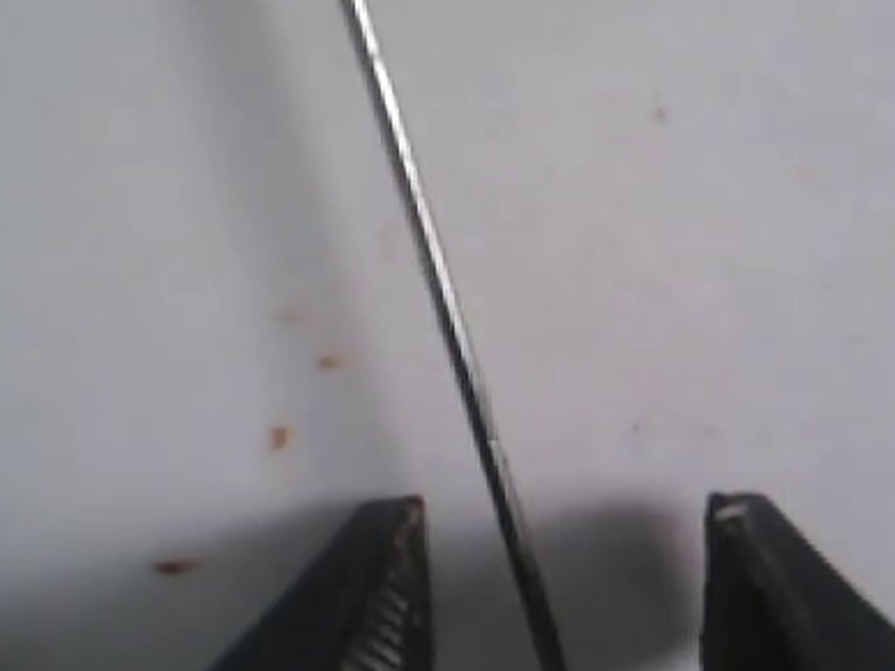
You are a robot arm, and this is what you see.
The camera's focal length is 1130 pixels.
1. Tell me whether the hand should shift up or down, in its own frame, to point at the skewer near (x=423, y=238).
Up.
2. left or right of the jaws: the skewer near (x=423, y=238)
Left.
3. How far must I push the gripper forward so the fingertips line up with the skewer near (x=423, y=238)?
Approximately 9 mm.
